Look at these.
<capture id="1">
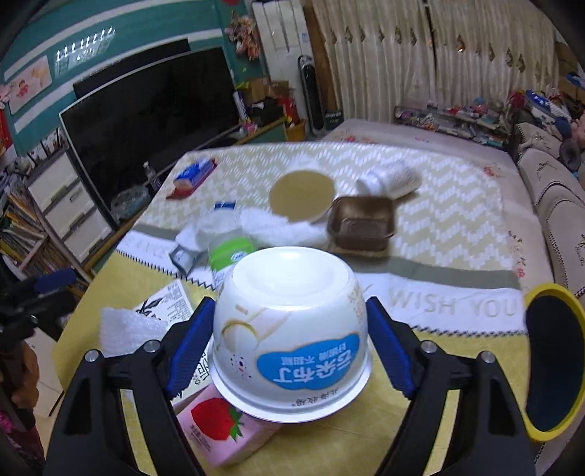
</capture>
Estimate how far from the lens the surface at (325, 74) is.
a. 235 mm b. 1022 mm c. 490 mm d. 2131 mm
d
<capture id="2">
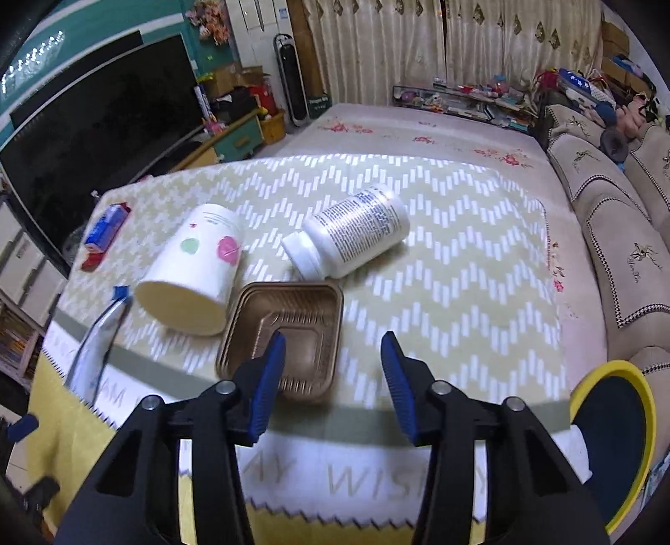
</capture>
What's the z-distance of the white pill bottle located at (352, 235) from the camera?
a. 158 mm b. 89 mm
a
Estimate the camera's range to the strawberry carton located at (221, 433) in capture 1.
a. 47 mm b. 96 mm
b
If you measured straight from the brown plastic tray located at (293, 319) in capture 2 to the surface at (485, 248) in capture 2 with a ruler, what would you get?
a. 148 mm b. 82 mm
a
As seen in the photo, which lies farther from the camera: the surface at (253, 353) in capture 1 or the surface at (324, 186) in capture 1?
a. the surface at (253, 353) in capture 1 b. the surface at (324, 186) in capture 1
b
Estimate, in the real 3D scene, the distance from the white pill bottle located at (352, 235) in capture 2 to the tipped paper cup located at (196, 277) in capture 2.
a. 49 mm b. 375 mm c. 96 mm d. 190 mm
c
